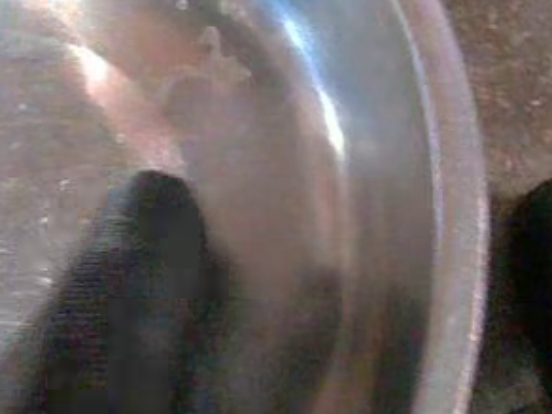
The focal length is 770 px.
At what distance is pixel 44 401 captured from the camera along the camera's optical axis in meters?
0.06

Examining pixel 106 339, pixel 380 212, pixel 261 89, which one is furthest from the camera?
pixel 261 89

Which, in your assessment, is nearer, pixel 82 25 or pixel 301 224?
pixel 301 224

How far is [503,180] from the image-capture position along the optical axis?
110 mm

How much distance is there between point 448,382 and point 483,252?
0.01 meters

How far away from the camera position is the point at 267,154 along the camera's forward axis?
0.385 feet

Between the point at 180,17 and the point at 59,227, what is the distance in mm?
41

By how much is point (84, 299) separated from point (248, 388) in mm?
34

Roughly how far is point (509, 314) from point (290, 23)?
0.177 ft

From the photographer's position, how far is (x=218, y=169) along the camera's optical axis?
4.66 inches

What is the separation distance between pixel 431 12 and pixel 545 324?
0.04 m

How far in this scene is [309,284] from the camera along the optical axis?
4.24 inches

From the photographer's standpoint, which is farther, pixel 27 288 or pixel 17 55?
pixel 17 55

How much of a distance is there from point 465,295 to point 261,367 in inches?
1.43

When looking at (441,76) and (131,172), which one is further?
(131,172)

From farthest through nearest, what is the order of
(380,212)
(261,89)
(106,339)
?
(261,89) > (380,212) > (106,339)

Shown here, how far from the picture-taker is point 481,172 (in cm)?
8.1

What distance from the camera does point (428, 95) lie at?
0.282 ft

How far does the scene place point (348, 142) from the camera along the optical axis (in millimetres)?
109

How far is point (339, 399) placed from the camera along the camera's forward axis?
96mm

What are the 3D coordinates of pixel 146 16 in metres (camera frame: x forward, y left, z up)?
(0.131, 0.023, 0.033)

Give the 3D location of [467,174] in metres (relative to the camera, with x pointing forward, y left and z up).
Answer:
(0.081, -0.020, 0.003)

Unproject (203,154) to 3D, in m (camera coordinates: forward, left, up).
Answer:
(0.120, 0.012, 0.008)
